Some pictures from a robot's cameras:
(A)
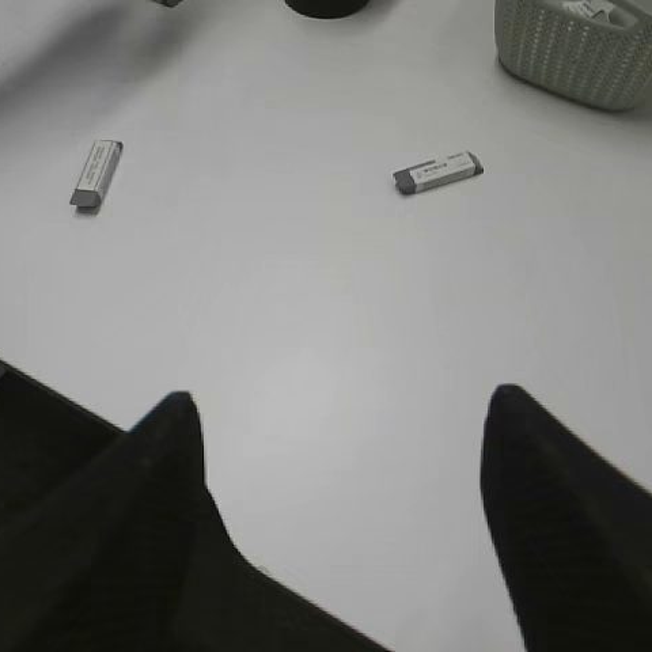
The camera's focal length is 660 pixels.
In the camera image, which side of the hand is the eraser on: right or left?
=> right
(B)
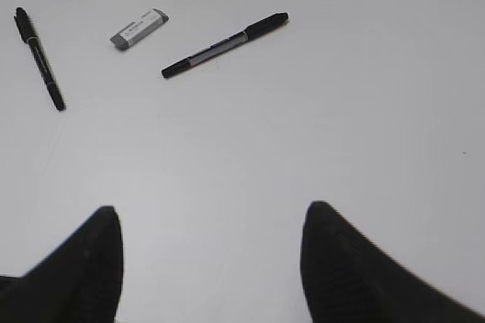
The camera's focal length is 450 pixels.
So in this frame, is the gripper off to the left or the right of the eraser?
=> right
